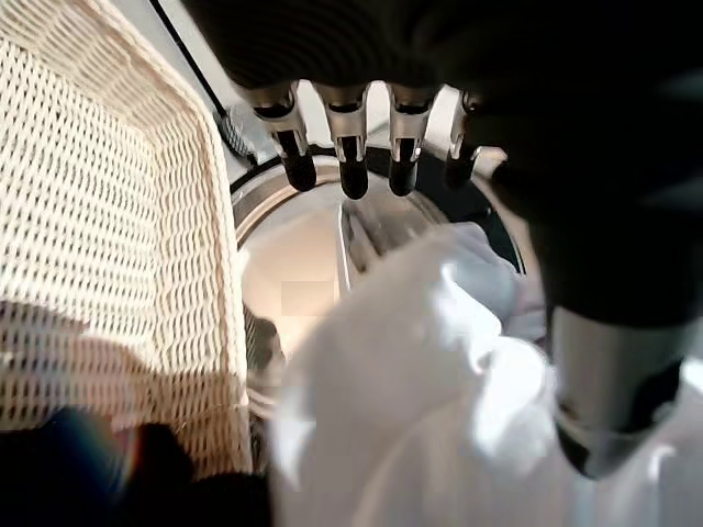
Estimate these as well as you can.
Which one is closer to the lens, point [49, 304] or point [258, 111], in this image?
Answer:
point [258, 111]
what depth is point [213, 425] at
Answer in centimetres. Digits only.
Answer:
24.9
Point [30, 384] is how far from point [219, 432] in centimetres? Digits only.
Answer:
11.3
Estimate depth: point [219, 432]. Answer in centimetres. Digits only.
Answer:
24.6
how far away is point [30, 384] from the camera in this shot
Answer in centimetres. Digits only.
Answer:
19.6
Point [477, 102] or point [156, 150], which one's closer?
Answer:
point [477, 102]
